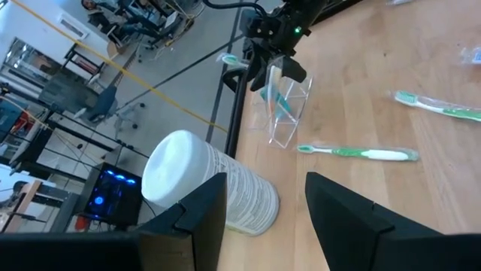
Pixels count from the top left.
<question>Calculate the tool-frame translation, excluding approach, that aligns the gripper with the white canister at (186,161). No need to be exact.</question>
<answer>left: 8 centimetres, down: 7 centimetres</answer>
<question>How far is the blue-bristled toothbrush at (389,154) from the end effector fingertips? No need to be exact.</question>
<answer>32 centimetres</answer>
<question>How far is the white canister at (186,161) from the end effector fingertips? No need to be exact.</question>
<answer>21 centimetres</answer>
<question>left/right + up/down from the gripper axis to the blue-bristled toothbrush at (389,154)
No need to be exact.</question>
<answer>right: 20 centimetres, down: 9 centimetres</answer>
